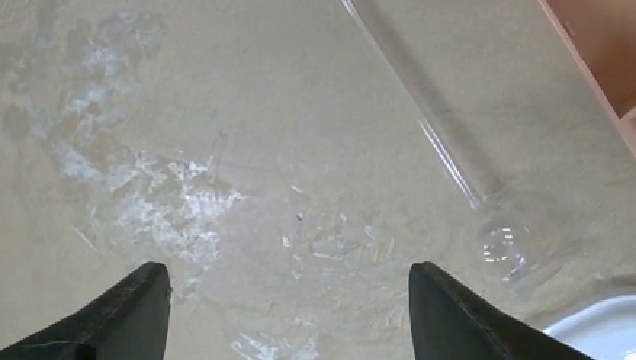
Looking at this photo, what's the depth of the point at [389, 25]? I need it in centimeters. Just the number.

26.3

Kindly provide the distance between the point at [389, 25] and the point at [552, 269]. I need it in centimeters. Just the number.

11.9

How far does the camera sit from the point at [478, 111]? I need it in centimeters. Just the number.

25.7

Measured from the camera, is the point at [141, 61] farther than the point at [552, 269]? Write 1 for yes and 0 for no.

1

Is the point at [160, 228] less than 60 centimetres out from the lens? Write 1 for yes and 0 for no.

1

The point at [334, 330] — depth? I need it in centimeters. Just the number.

29.1

